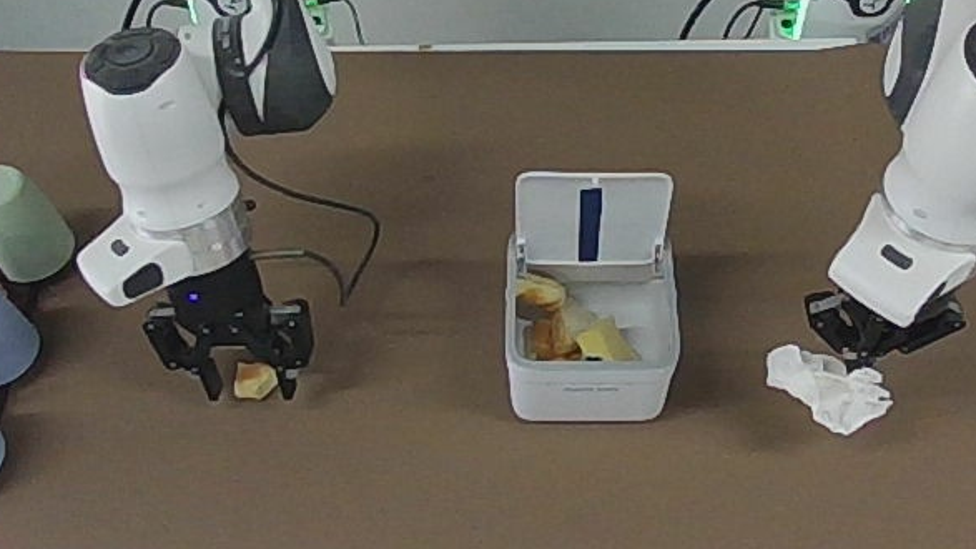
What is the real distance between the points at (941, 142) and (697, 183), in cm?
52.4
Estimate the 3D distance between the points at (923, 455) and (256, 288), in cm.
61.7
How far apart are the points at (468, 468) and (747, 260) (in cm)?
36.4
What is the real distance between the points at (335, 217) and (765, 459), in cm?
50.9
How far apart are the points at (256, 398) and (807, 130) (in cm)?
66.9
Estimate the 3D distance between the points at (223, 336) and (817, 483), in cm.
54.3
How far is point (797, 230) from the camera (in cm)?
109.6
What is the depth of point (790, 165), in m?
1.141
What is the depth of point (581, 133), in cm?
116.8
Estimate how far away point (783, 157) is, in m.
1.149
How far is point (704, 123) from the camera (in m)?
1.176
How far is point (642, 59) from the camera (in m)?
1.241
